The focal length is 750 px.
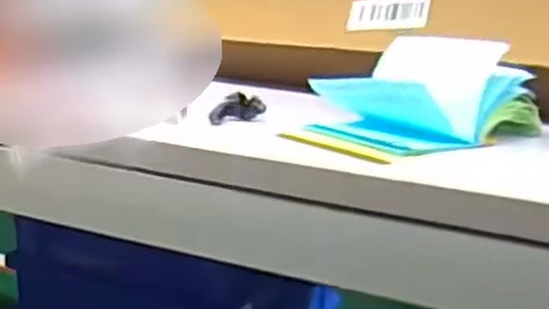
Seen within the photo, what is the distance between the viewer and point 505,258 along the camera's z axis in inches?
14.55

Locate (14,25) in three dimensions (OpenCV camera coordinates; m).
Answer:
(-0.098, -0.049, 0.273)

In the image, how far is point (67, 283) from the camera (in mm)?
877

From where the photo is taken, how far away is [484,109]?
16.59 inches

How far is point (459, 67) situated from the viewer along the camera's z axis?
1.422 ft

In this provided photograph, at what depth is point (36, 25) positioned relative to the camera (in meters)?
0.278

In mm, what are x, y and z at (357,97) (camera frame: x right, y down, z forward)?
(43, -31, 424)

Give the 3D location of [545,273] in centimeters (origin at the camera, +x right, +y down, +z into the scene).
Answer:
(12.0, 5.4, 36.5)

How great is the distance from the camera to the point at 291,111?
45.2 cm

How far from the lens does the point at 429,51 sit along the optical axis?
452mm

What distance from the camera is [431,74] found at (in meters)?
0.443

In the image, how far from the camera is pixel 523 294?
0.368m
